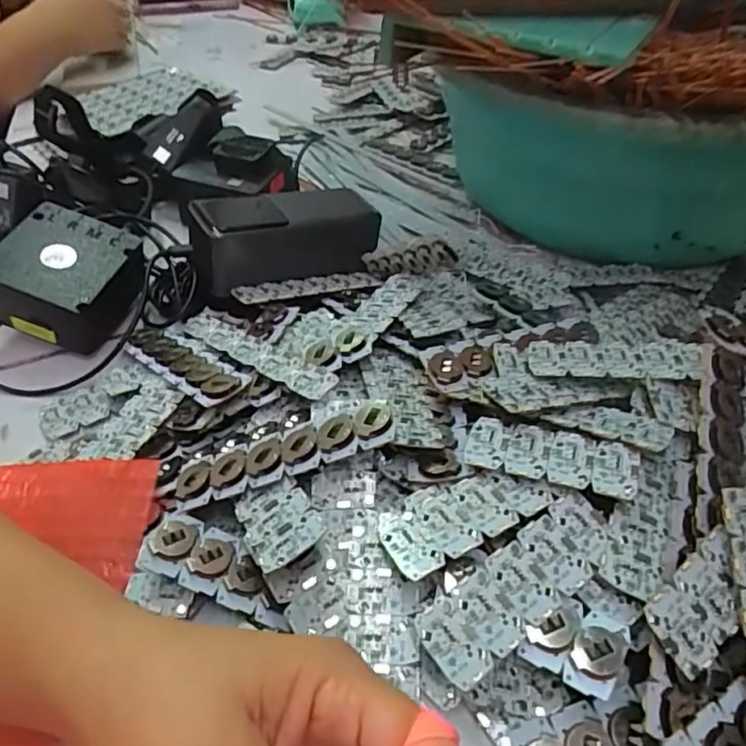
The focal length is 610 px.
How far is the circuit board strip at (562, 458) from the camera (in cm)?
26.7
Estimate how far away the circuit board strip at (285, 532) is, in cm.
26.2
